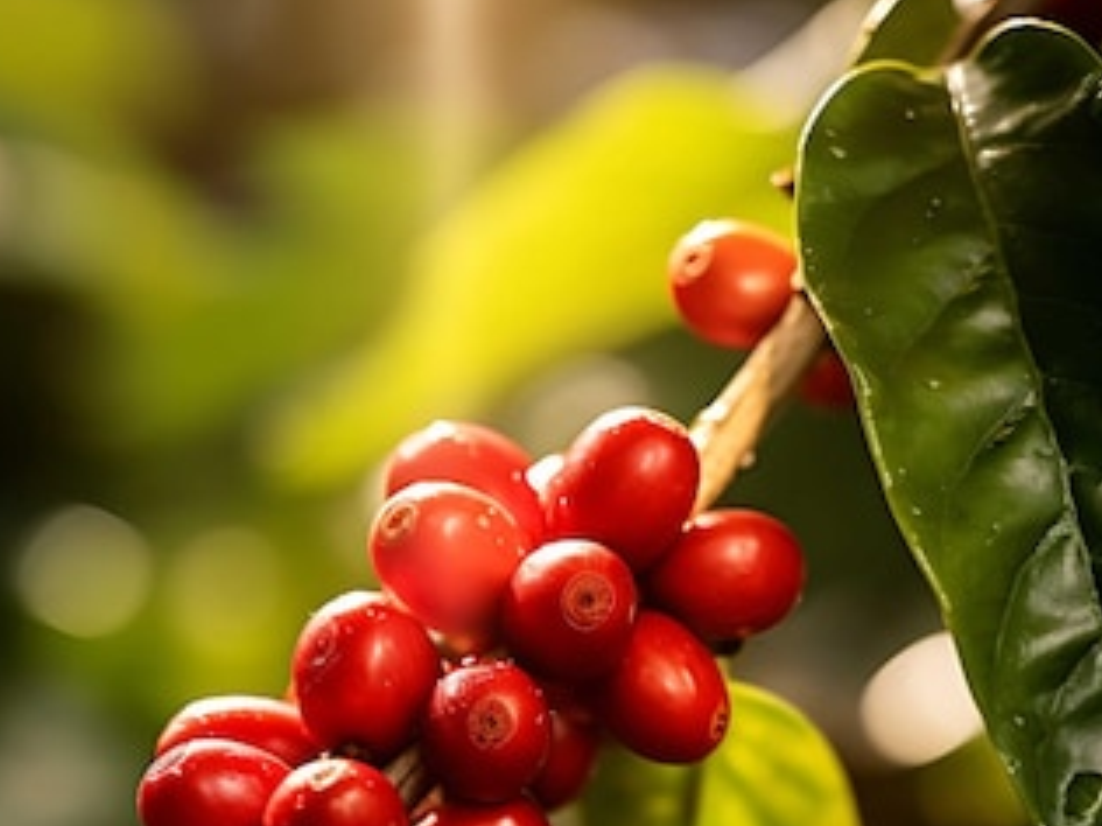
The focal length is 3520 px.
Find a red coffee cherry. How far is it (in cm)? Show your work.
Pixel: (362, 673)
Endpoints: (362, 589), (365, 754)
Apparent span = sqrt((365 - 362)^2 + (754 - 589)^2) = 165 px
True span: about 1.5 cm
Distance = focal length * true span / apparent span = 3520 * 1.5 / 165 = 32.0 cm
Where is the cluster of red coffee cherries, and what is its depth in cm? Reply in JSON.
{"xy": [435, 764], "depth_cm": 32.6}
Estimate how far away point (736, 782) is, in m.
0.398
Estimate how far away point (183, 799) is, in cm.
32.0
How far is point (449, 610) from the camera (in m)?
0.333
